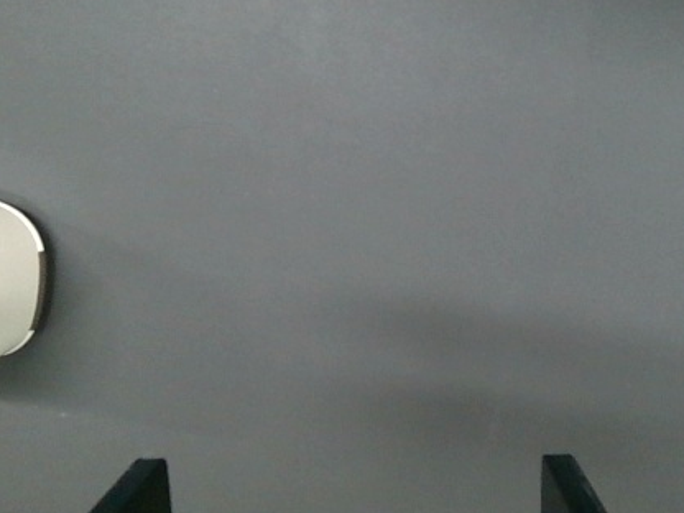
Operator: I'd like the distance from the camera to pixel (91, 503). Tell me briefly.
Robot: 61 centimetres, roughly.
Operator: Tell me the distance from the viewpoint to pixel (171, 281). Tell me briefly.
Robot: 56 centimetres from the camera.
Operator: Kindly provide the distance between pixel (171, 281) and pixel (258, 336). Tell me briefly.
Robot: Approximately 9 centimetres.
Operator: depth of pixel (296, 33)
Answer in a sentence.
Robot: The depth is 51 centimetres.
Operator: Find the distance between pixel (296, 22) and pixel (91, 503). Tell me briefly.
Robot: Just about 47 centimetres.
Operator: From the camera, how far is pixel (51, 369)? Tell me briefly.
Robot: Depth: 58 centimetres.
